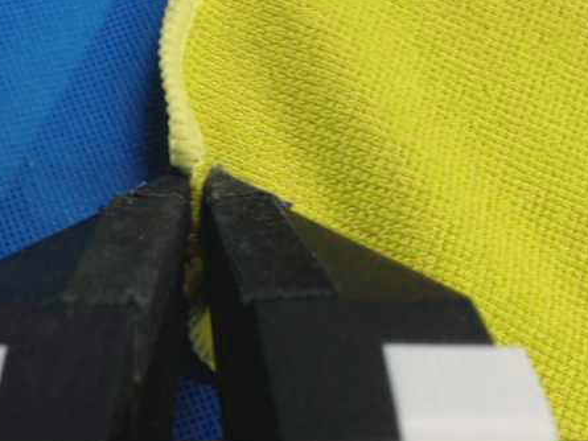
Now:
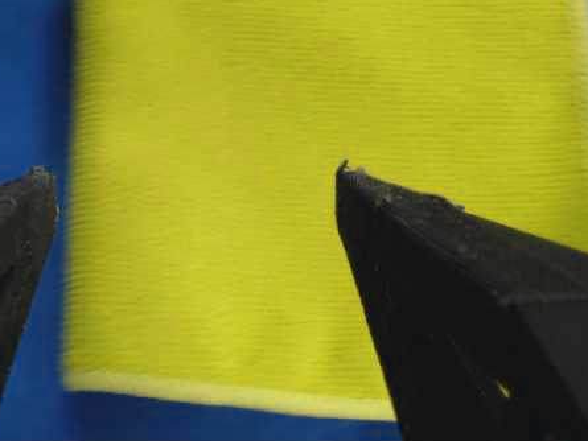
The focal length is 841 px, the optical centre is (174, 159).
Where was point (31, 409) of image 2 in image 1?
out of view
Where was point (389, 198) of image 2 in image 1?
on the gripper
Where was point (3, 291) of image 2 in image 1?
on the gripper
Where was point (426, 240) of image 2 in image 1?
on the gripper
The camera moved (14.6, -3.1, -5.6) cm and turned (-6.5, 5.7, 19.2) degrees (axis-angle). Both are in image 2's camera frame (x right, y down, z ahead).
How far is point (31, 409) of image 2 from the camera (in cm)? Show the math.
Match in image 1: out of view, so can't triangulate
Estimated depth ≈ 22.0 cm
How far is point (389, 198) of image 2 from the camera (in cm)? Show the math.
Match in image 1: it moves with the camera, so can't triangulate
Estimated depth ≈ 13.1 cm
